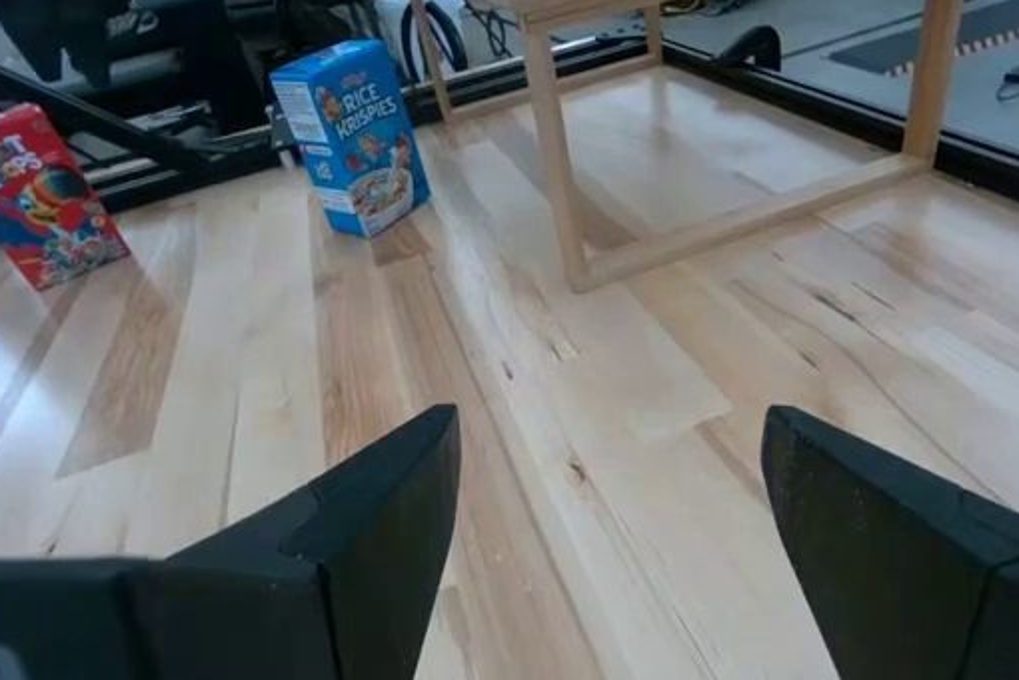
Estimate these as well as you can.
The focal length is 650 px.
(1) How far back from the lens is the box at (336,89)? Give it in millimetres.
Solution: 435 millimetres.
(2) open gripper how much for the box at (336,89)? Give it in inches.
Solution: 3.2 inches.
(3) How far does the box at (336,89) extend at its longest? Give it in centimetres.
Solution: 12.7 centimetres.
